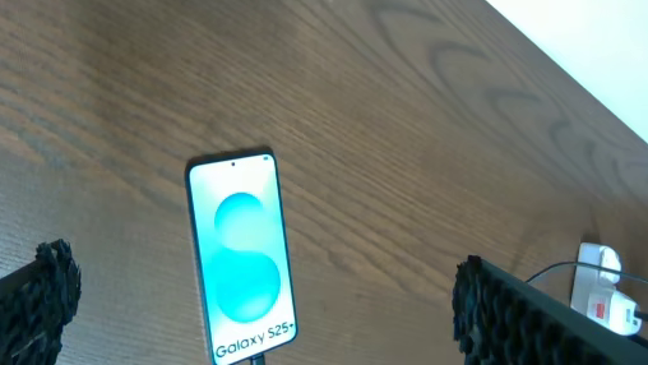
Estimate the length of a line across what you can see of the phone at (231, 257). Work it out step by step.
Physical size ≈ 7.6 cm
Opposite edges: (196, 262), (287, 250)
Size in pixels = √((287 - 196)² + (262 - 250)²) = 92 px
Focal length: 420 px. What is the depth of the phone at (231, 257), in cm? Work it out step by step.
Depth = focal length · physical size / size in pixels = 420 · 7.6 / 92 = 34.7 cm
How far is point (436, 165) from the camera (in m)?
0.441
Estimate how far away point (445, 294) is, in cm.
43.9
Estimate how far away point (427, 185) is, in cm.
43.3
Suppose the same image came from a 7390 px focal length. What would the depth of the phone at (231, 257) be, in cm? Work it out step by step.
Depth = focal length · physical size / size in pixels = 7390 · 7.6 / 92 = 610.5 cm
